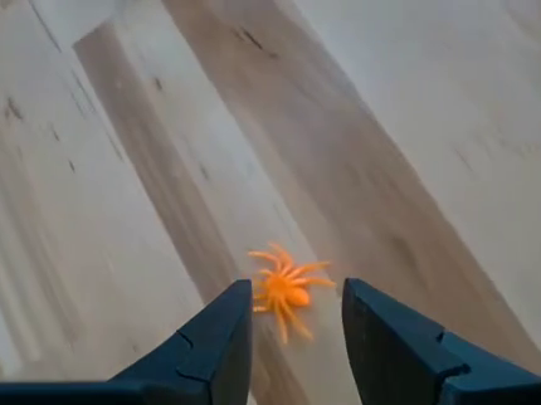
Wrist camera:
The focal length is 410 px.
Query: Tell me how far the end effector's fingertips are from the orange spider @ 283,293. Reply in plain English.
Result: Straight-line range from the fingertips to the orange spider @ 283,293: 3.5 centimetres.
